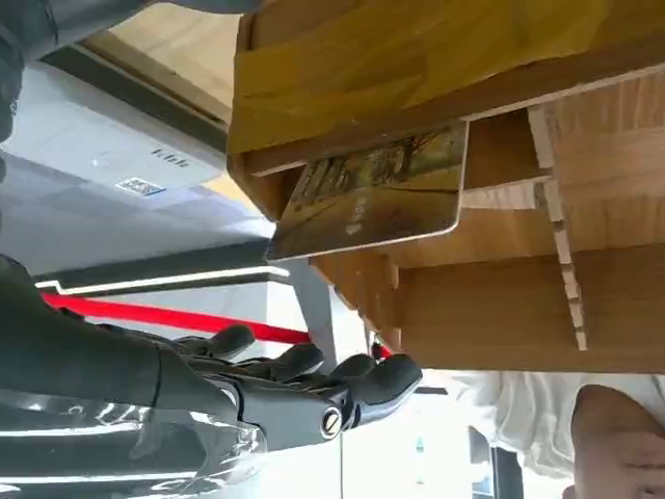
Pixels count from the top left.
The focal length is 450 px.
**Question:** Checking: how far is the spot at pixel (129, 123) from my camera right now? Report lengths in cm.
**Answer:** 21.6

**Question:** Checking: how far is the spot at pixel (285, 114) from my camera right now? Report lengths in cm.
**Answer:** 16.3

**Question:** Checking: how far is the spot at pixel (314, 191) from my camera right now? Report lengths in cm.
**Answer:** 14.3

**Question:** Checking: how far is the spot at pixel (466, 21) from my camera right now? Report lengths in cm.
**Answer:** 13.4

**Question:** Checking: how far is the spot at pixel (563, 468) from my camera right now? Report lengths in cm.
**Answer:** 72.6

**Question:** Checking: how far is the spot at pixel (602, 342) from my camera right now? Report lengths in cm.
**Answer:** 22.9

